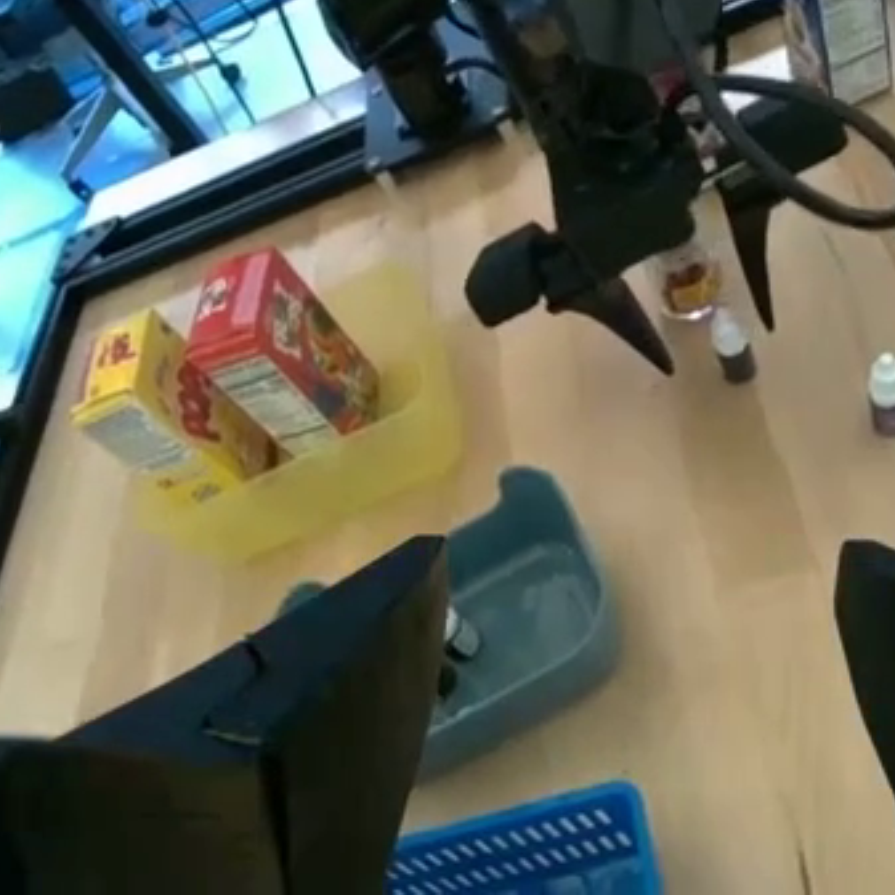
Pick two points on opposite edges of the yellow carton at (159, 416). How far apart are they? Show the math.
True span ≈ 10.7 cm
Edge pixels: (93, 341), (225, 491)
Span in the image = sqrt((225 - 93)^2 + (491 - 341)^2) = 200 px
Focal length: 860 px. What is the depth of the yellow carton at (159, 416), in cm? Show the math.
Depth = focal length * true span / span in the image = 860 * 10.7 / 200 = 46.0 cm
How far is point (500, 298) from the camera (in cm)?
41.5
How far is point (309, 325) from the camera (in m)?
0.488
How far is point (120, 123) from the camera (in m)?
3.047
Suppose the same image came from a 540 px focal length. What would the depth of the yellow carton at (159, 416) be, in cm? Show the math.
Depth = focal length * true span / span in the image = 540 * 10.7 / 200 = 28.9 cm
